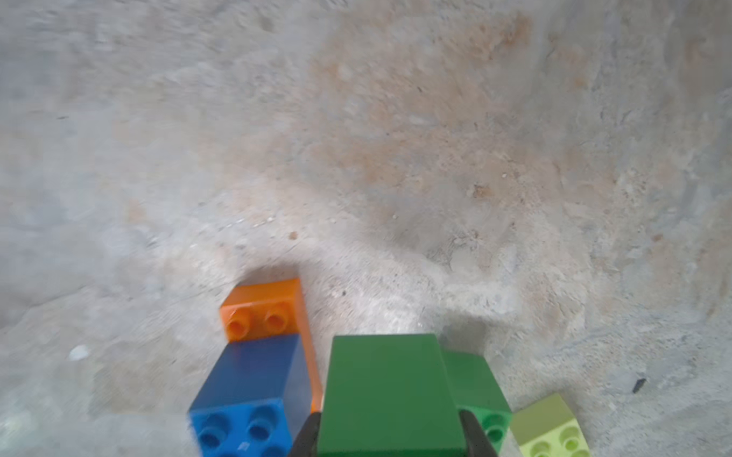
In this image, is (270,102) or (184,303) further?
(184,303)

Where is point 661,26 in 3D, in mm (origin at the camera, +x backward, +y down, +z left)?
(-142, -80, -125)

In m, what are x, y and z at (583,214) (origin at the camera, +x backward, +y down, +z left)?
(-0.166, -0.006, -0.104)

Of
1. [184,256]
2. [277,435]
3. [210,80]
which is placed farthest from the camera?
[184,256]

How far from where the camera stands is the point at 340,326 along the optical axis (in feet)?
0.597

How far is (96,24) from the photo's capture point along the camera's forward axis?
145 mm

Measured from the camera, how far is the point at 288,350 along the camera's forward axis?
15.1cm

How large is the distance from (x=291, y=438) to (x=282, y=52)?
13.6cm

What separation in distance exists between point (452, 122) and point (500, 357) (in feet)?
0.380

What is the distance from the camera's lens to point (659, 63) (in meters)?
0.146

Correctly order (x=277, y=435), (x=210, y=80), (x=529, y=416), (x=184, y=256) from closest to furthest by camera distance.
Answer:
1. (x=277, y=435)
2. (x=210, y=80)
3. (x=184, y=256)
4. (x=529, y=416)

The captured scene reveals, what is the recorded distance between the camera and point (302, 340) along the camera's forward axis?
16.2cm

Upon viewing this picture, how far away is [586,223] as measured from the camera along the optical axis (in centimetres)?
16.7

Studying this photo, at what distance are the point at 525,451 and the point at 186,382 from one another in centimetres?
17.4

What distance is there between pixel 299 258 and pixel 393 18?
0.344 ft

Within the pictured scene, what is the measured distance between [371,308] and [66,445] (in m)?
0.171

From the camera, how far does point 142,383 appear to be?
0.190 metres

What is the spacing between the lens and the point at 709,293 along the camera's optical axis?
178 millimetres

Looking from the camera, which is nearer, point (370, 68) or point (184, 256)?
point (370, 68)

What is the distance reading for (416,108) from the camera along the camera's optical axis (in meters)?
0.153

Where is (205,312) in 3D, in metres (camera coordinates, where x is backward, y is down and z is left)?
(-0.179, 0.037, 0.075)

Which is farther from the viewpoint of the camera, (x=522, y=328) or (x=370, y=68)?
(x=522, y=328)

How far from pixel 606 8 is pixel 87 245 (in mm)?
242
